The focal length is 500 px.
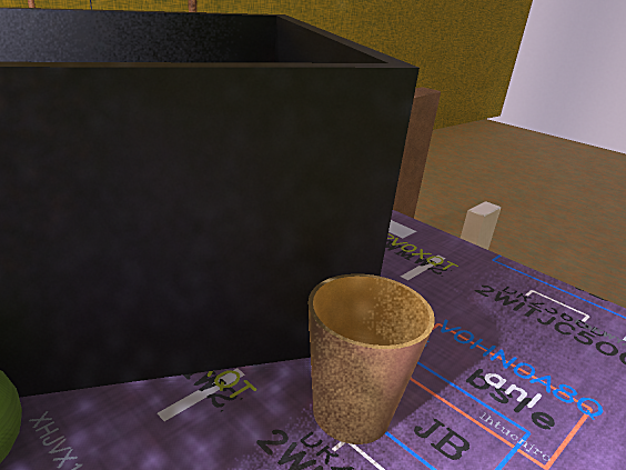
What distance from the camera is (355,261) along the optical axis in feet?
1.206

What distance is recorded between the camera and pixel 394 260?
1.803ft

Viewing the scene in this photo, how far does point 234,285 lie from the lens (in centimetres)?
34.4

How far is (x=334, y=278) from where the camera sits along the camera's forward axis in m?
0.335

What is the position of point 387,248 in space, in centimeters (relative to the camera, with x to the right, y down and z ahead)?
(8.4, 1.6, 57.3)

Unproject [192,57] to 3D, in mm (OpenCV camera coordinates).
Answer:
(-128, -188, 537)

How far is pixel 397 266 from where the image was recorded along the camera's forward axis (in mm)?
540

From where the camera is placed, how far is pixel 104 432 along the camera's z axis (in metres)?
0.314

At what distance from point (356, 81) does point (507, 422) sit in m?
0.255

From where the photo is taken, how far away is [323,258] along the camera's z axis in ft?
1.172

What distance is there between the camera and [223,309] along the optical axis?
351mm

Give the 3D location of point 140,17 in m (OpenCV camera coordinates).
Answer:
(-0.173, -0.218, 0.503)

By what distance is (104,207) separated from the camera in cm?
28.9

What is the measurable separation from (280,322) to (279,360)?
38 millimetres
